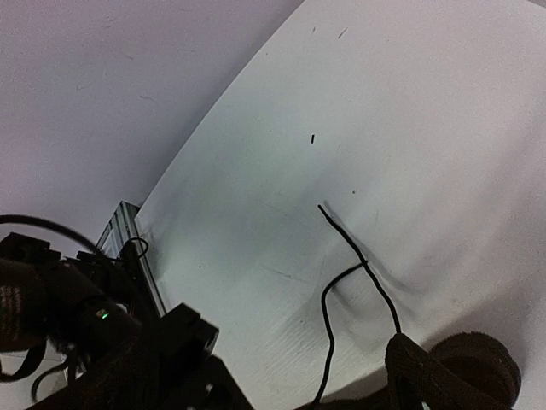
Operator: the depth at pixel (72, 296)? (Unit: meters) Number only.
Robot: 0.156
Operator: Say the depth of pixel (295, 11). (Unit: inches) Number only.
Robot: 18.9
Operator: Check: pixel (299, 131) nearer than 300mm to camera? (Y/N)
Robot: N
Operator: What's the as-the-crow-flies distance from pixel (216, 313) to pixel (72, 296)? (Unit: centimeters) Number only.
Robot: 24.4
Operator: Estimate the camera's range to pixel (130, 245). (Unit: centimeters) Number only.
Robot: 52.7
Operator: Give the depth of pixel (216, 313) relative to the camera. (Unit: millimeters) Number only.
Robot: 377
